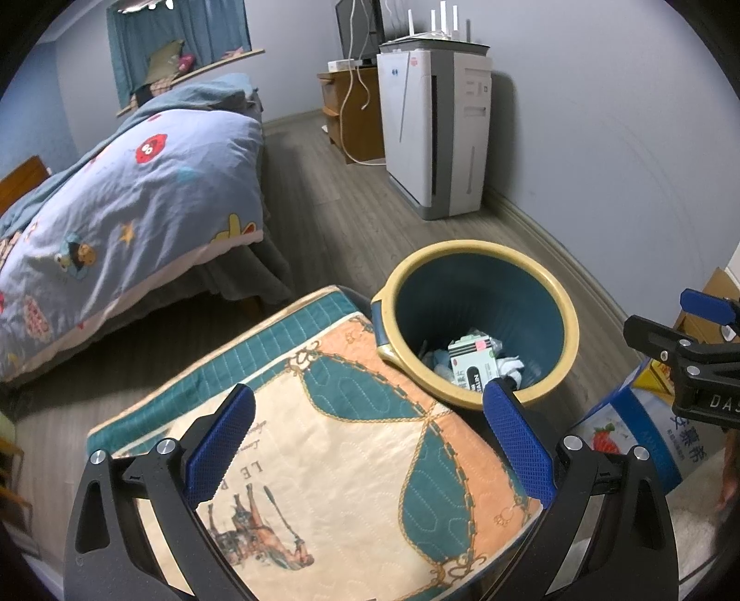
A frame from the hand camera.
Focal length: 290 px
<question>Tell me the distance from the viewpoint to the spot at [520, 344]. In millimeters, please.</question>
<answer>around 433mm</answer>
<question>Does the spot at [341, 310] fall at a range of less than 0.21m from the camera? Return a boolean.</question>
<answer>false</answer>
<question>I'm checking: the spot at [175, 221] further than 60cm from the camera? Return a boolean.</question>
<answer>false</answer>
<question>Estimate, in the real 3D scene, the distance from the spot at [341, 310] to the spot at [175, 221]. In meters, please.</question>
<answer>around 0.322m</answer>
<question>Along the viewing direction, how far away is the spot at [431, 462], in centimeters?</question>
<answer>around 24.6cm</answer>
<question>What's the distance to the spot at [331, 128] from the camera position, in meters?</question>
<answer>around 1.388m</answer>
